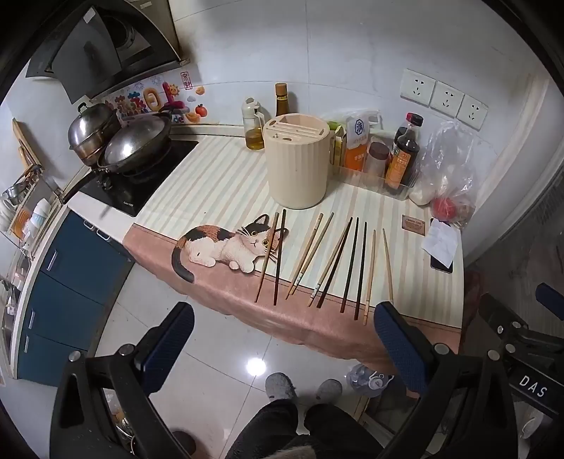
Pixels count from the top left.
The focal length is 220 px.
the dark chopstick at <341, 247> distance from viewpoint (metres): 0.490
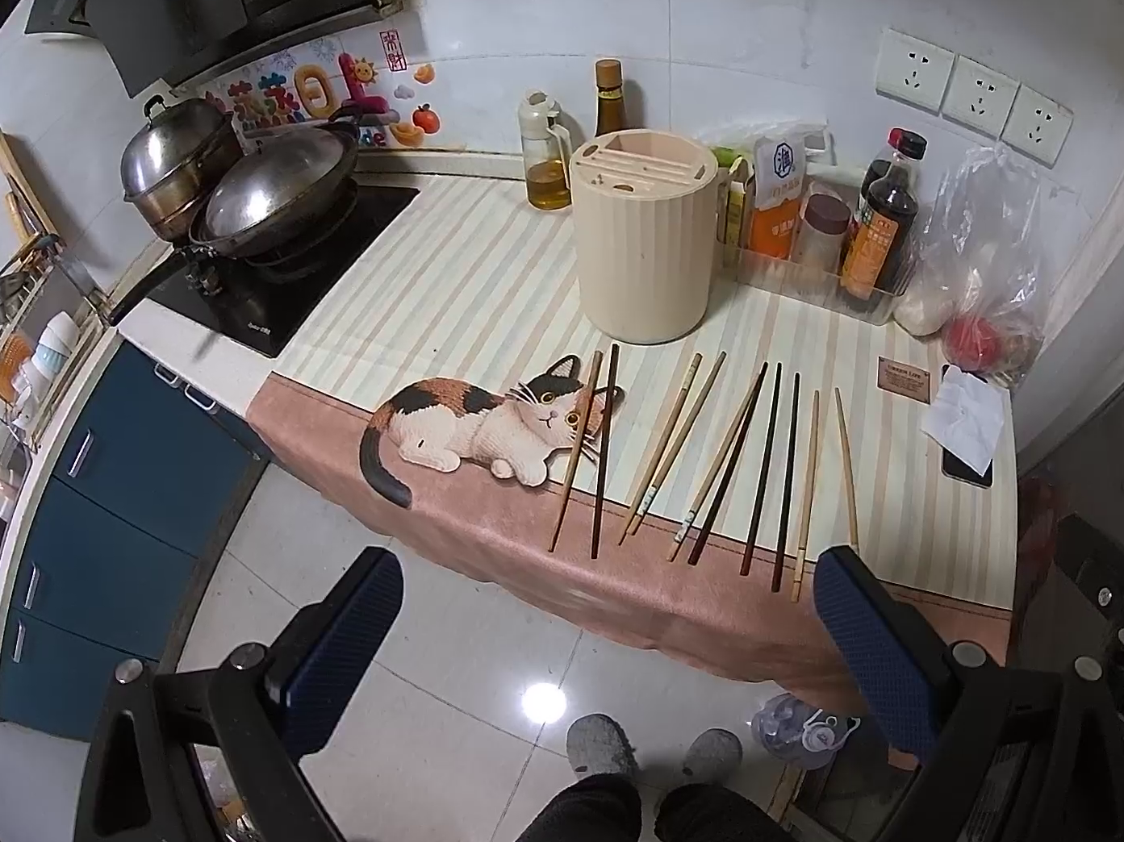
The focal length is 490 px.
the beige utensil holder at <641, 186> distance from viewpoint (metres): 0.414
